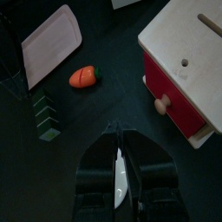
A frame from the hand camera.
How far off is the orange carrot located at <83, 76> from whoever took this picture, in cm? Tell me briefly.
Close to 33.2 cm.

